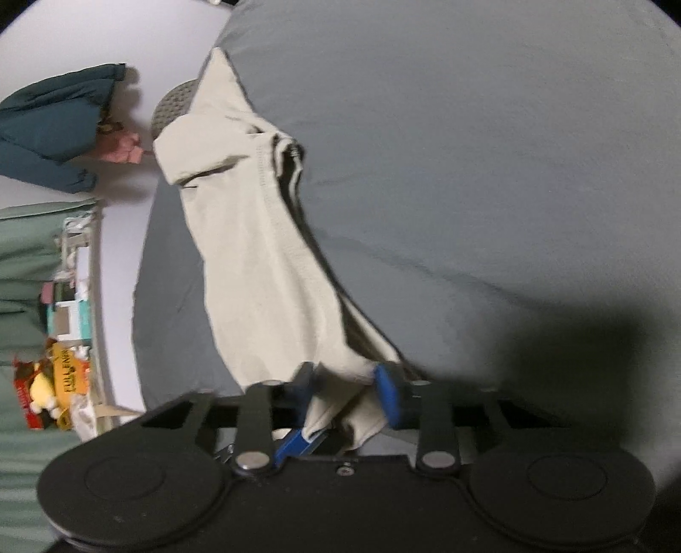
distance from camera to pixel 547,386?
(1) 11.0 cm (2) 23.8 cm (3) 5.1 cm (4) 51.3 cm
(1)
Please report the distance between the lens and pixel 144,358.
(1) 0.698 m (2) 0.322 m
(1)
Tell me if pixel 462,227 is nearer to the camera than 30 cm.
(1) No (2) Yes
(2)
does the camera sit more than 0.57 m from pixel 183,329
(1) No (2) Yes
(1)
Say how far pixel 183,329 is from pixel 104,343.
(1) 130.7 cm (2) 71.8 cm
(2)
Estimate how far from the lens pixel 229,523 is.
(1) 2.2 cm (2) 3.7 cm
(2)
